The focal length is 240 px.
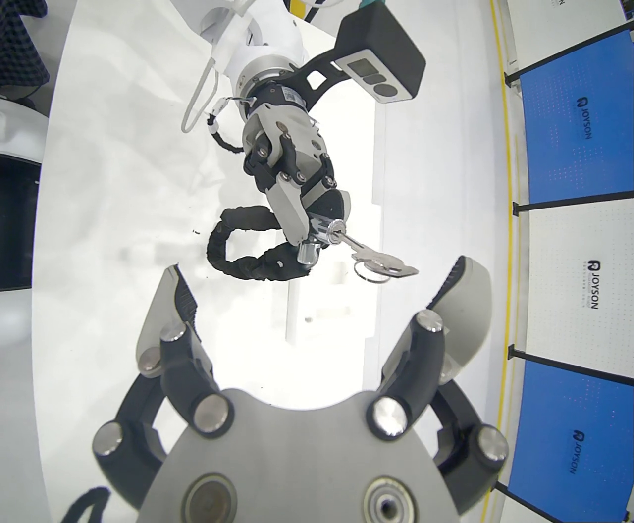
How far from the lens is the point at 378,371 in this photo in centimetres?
142.5

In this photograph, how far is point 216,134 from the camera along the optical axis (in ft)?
0.749

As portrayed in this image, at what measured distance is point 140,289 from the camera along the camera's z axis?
35.8 centimetres

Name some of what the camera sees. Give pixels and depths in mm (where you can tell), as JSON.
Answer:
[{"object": "keyhole", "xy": [336, 228], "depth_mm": 166}, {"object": "small ring", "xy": [369, 271]}]

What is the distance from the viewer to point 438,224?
5.613 ft

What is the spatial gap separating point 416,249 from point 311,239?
159.4 cm

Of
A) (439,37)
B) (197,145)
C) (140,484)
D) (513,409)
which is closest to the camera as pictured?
(140,484)

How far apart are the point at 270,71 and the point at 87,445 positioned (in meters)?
0.556

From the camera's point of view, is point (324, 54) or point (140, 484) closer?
point (140, 484)

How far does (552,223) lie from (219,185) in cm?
298.0

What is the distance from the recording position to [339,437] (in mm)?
55

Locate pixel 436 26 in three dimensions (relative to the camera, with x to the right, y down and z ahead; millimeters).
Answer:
(992, -1761, 1690)

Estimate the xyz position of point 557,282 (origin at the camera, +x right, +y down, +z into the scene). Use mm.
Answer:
(2348, 285, 2055)

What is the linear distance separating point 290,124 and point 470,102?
8.242 ft

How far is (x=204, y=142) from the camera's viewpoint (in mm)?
396

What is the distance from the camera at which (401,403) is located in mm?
58

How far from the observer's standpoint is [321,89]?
21.8cm

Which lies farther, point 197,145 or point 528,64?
point 528,64
